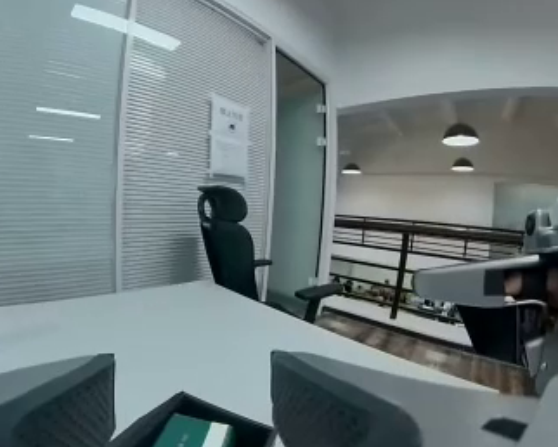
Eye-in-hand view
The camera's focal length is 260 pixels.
The spot at pixel [175, 156] appears at a camera distance of 1.22m.
The distance between the lens and the spot at pixel [392, 75] is 2.32m.
The estimated depth of the spot at pixel [342, 85] from the camera is 2.61m.
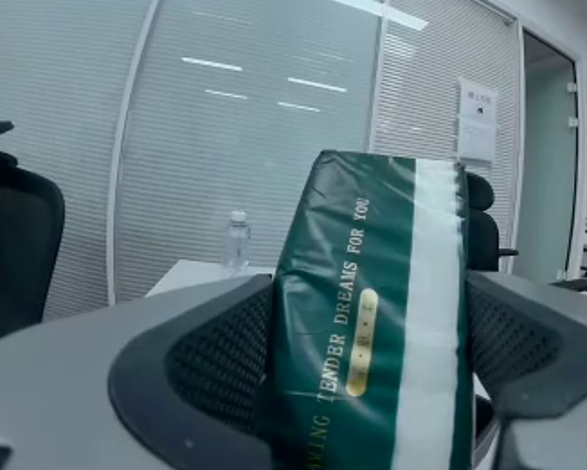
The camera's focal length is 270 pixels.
The spot at pixel [503, 168] appears at a camera distance of 1.31m.
The distance between the lens and the spot at pixel [234, 188] is 1.15m.
The estimated depth of the spot at pixel [213, 22] from the camera is 0.96m.
